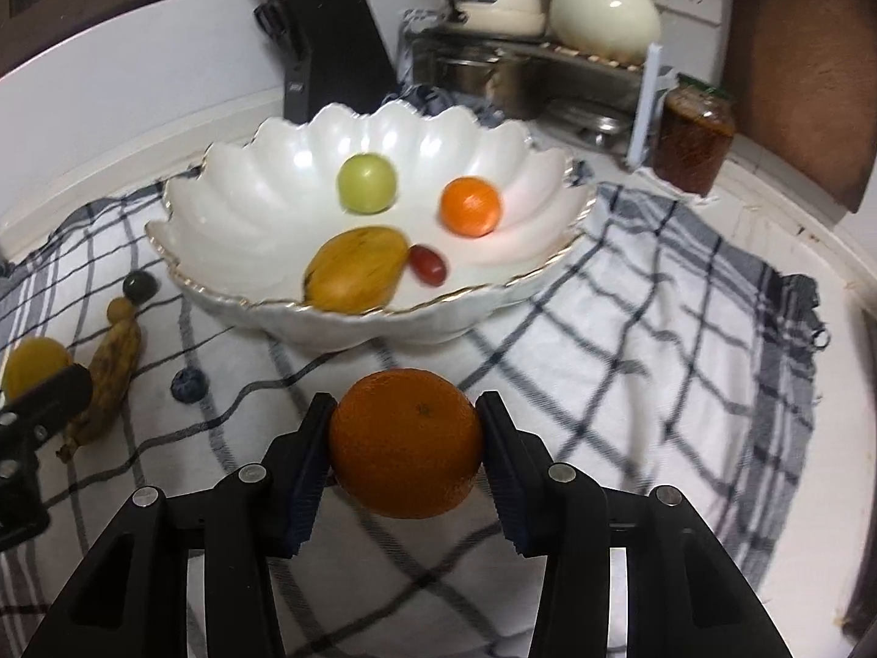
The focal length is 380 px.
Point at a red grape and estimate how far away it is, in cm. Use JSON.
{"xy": [428, 264], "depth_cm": 21.8}
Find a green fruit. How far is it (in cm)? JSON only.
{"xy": [367, 183], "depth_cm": 26.9}
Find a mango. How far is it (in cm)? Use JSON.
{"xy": [356, 277], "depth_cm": 18.5}
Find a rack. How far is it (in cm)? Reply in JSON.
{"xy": [573, 57], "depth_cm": 34.9}
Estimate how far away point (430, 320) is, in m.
0.141
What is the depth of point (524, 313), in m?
0.221
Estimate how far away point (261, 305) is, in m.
0.131
